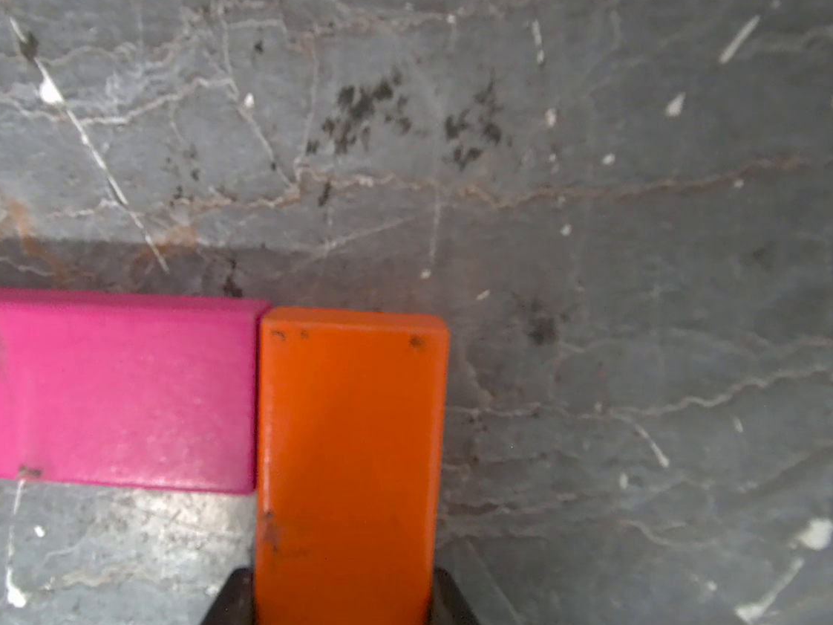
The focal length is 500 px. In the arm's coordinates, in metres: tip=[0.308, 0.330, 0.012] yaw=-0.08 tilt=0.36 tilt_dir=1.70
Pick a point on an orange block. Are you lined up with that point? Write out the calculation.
Orange block: pixel (350, 369)
Where the gripper would land: (349, 592)
Offset right in the picture ≈ 0.002 m
Offset up in the picture ≈ 0.043 m
Picture right, in the arm's axes = (cos(yaw), sin(yaw)) = (cos(-0.08), sin(-0.08)) = (0.997, -0.080)
Picture up, in the arm's axes = (-sin(yaw), cos(yaw)) = (0.080, 0.997)
Move = offset right × picture right + offset up × picture up = 0.002 × (0.997, -0.080) + 0.043 × (0.080, 0.997) = (0.005, 0.043) m
Target = tip + move = (0.308, 0.330) + (0.005, 0.043) = (0.313, 0.373) m
Distance to move = √(0.005² + 0.043²) = 0.043 m
Lined up (within 0.02 m)? 0.043 ≥ 0.02, so no
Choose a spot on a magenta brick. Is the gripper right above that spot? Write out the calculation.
Magenta brick: pixel (53, 385)
Where the gripper would land: (349, 592)
Offset right in the picture ≈ -0.046 m
Offset up in the picture ≈ 0.040 m
Picture right, in the arm's axes = (cos(yaw), sin(yaw)) = (cos(-0.08), sin(-0.08)) = (0.997, -0.080)
Picture up, in the arm's axes = (-sin(yaw), cos(yaw)) = (0.080, 0.997)
Move = offset right × picture right + offset up × picture up = -0.046 × (0.997, -0.080) + 0.040 × (0.080, 0.997) = (-0.043, 0.044) m
Target = tip + move = (0.308, 0.330) + (-0.043, 0.044) = (0.265, 0.374) m
Distance to move = √((-0.043)² + 0.044²) = 0.062 m
Lined up (within 0.02 m)? 0.062 ≥ 0.02, so no
